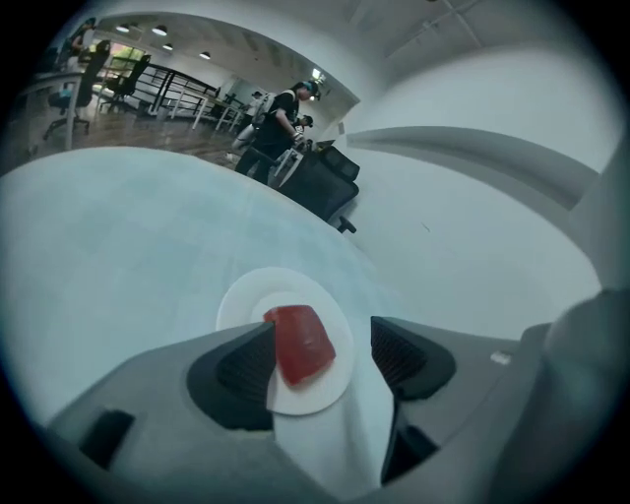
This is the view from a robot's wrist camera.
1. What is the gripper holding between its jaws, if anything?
Nothing, the jaws are open
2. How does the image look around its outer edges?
The corners are black and the view is strongly curved, as if through a fisheye lens.
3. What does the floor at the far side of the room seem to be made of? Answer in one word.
Wood
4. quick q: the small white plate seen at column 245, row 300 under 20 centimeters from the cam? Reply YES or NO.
YES
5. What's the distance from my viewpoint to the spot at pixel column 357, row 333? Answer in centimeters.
21.0 centimeters
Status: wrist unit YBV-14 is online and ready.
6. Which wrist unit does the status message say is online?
The status message says wrist unit YBV-14 is online.
